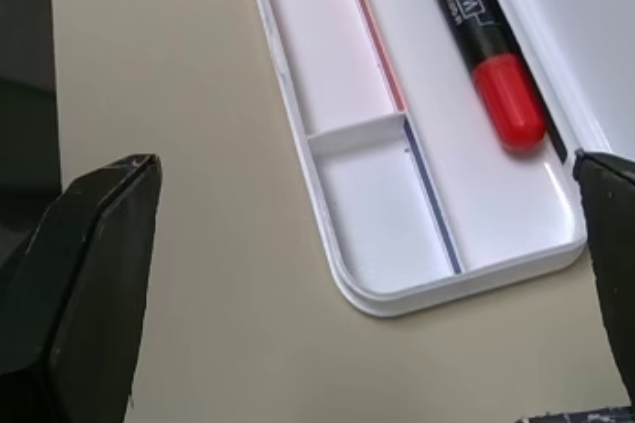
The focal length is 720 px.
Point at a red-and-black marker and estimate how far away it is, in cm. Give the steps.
Location: (500, 75)
Opposite edges: (450, 25), (496, 4)
Apparent size = √((496 - 450)² + (25 - 4)²) = 51 px
Actual size ≈ 1.9 cm
Depth = focal length × actual size / apparent size = 720 × 1.9 / 51 = 26.8 cm
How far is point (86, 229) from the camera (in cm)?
9.5
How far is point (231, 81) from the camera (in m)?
0.276
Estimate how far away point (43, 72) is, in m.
1.174
